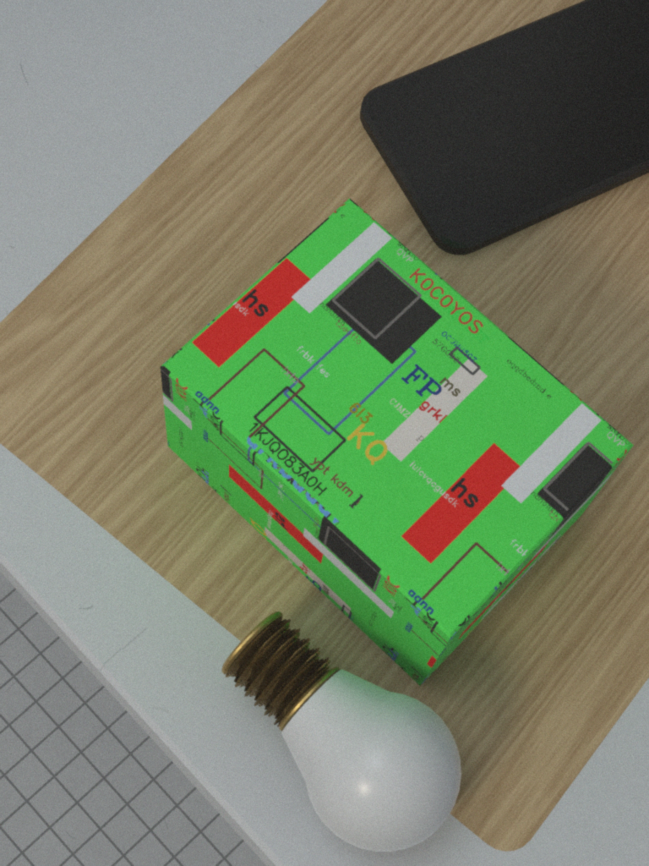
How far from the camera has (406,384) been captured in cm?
42.4

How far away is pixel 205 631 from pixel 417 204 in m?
0.167

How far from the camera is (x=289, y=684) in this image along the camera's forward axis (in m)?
0.424

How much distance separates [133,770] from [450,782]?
0.736 meters

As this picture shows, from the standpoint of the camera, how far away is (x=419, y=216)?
51.7cm

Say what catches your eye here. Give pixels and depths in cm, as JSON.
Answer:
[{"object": "bulb", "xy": [351, 741], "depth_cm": 41.0}]

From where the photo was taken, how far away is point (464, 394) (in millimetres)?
424

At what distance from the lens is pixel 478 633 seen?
467mm

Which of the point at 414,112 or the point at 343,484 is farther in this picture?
the point at 414,112

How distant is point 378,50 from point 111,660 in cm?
24.6

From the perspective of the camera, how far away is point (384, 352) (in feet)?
1.401

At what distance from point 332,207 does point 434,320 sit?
10.4cm

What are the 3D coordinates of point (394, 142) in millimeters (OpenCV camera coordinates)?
(25, -103, 521)

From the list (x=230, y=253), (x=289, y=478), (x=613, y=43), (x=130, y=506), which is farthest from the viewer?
(x=613, y=43)

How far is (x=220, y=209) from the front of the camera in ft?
1.693

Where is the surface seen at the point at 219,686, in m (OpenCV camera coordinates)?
(-0.033, 0.079, 0.456)

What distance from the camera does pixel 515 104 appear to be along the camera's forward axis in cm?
53.0

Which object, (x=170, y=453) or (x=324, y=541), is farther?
(x=170, y=453)
